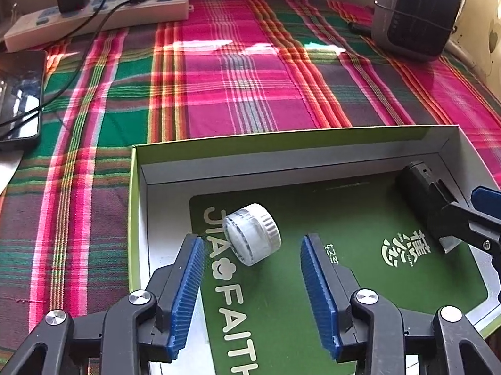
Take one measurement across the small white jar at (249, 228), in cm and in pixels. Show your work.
Real size ~ 2.6 cm
Edge pixels: (240, 209), (264, 258)
Size in the image = sqrt((264 - 240)**2 + (258 - 209)**2) = 55 px
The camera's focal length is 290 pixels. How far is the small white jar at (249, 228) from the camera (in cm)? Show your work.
Depth = focal length * real size / size in the image = 290 * 2.6 / 55 = 13.7 cm
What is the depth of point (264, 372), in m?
0.110
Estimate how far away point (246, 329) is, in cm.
12.3
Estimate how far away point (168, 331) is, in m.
0.069
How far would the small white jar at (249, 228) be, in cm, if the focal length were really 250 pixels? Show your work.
Depth = focal length * real size / size in the image = 250 * 2.6 / 55 = 11.8 cm
